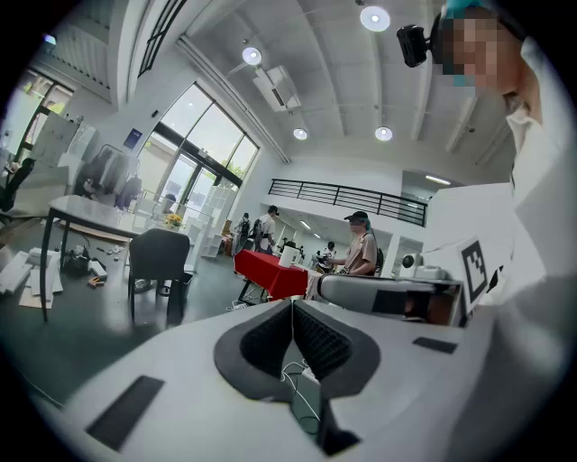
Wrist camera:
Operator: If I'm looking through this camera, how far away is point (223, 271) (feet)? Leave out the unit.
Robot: 8.9
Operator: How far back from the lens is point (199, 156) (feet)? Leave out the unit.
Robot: 11.7
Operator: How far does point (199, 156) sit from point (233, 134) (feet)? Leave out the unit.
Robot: 5.4
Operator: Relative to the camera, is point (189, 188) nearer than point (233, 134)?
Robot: yes
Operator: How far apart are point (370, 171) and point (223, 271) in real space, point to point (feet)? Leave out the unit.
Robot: 18.4
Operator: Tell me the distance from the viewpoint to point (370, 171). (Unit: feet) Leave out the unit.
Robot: 14.4
